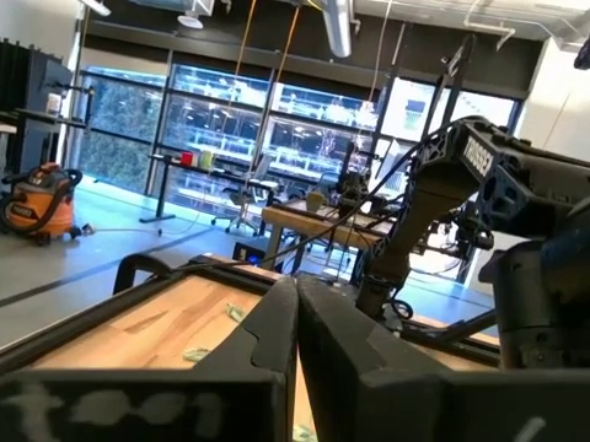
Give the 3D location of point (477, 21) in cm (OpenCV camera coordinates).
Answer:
(167.7, -184.6, 380.8)

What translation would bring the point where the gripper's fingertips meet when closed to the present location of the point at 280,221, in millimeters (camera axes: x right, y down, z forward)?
(-74, -17, 1831)

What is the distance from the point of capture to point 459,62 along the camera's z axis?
205.2 centimetres

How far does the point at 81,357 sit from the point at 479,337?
28.96 inches

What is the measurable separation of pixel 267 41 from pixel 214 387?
15.622 feet

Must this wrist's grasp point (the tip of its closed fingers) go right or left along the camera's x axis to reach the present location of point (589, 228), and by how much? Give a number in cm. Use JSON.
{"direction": "right", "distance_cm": 14.2}

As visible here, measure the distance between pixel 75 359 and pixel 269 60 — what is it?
14.322ft

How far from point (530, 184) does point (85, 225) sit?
3599mm

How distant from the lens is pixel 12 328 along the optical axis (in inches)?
68.55

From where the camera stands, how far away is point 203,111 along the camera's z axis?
14.830 ft

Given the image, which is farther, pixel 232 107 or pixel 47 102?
pixel 232 107

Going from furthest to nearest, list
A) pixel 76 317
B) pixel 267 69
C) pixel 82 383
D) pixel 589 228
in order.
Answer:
pixel 267 69, pixel 76 317, pixel 589 228, pixel 82 383

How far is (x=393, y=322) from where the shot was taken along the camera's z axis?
75.4 cm

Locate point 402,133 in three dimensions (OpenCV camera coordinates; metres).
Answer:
(1.102, -0.909, 4.224)

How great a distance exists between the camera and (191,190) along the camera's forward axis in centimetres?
449.8

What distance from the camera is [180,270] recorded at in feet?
2.477

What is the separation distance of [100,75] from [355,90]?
3060 millimetres

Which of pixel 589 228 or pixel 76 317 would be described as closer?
pixel 589 228

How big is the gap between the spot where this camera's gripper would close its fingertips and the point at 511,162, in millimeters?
239

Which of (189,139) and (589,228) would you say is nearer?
(589,228)

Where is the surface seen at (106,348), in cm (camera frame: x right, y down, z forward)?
(-23.0, 15.5, 46.5)

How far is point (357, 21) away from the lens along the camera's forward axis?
13.683ft

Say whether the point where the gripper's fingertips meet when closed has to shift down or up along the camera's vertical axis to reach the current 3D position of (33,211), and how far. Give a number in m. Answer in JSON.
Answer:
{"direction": "up", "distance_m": 0.092}

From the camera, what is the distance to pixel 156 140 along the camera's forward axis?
180.72 inches

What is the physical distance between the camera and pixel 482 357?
741 mm

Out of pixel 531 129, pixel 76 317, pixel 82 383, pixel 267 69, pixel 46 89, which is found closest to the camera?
pixel 82 383

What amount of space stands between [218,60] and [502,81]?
295.1 cm
